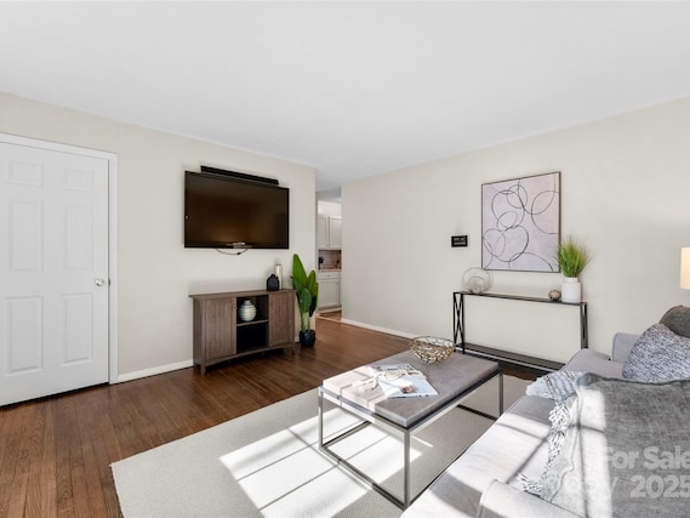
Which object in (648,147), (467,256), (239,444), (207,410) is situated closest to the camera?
(239,444)

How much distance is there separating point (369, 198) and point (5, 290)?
13.8ft

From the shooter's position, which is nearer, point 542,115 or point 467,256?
point 542,115

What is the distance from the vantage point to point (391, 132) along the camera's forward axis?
3.34 meters

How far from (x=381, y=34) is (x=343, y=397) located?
6.68 feet

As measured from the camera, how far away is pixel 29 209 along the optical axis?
8.05 ft

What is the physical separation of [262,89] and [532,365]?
11.6 ft

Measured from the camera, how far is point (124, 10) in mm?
1607

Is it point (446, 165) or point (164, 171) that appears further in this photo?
point (446, 165)

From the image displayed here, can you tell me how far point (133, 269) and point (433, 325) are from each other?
3481 millimetres

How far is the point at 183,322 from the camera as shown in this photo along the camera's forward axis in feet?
10.8

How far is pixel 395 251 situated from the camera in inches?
185

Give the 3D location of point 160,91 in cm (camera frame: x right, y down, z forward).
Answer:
(-141, -127, 241)

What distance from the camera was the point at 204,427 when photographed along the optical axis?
2131mm

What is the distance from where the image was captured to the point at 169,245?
3.20m

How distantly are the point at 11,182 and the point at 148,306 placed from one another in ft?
4.61

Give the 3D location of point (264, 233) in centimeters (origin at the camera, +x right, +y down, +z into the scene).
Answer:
(-97, -31, 386)

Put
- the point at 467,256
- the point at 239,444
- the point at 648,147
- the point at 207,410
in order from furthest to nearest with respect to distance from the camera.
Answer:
the point at 467,256, the point at 648,147, the point at 207,410, the point at 239,444

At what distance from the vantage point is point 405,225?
4.58 m

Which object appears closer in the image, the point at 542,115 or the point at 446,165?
the point at 542,115

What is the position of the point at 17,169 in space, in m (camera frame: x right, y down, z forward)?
(-2.54, -0.69, 2.41)

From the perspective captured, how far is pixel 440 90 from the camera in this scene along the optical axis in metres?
2.49

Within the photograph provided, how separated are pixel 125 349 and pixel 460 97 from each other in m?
3.65
